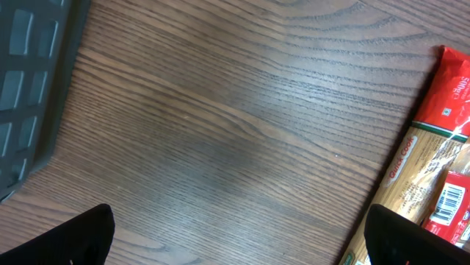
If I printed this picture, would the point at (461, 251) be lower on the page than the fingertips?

Yes.

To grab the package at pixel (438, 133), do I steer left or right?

Right.

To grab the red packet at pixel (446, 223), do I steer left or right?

Right.

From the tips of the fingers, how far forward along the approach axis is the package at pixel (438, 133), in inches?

Around 4.1 inches.

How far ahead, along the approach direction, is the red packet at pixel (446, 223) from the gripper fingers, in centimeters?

Around 6.7 centimeters.

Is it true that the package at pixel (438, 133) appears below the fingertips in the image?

No.

